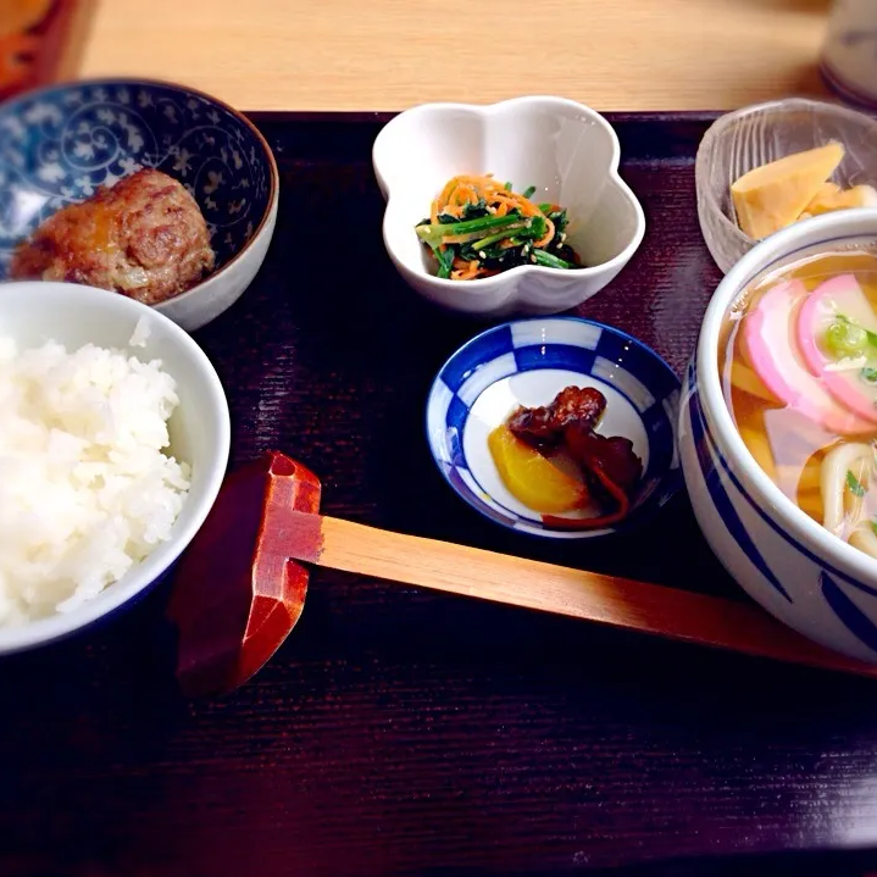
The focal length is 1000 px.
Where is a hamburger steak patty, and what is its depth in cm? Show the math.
Pixel: (122, 242)
Endpoints: (12, 256), (205, 232)
Apparent span = sqrt((205 - 12)^2 + (256 - 232)^2) = 194 px
Actual span: about 6.7 cm
Depth = focal length * actual span / apparent span = 1000 * 6.7 / 194 = 34.5 cm
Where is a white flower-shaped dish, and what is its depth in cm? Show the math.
Pixel: (525, 162)
Endpoints: (373, 160), (644, 228)
Apparent span = sqrt((644 - 373)^2 + (228 - 160)^2) = 279 px
Actual span: about 10.7 cm
Depth = focal length * actual span / apparent span = 1000 * 10.7 / 279 = 38.4 cm
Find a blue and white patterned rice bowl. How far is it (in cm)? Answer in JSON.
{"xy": [93, 157], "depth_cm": 38.3}
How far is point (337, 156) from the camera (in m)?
0.41
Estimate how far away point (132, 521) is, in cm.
29.5
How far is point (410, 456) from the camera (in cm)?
34.2
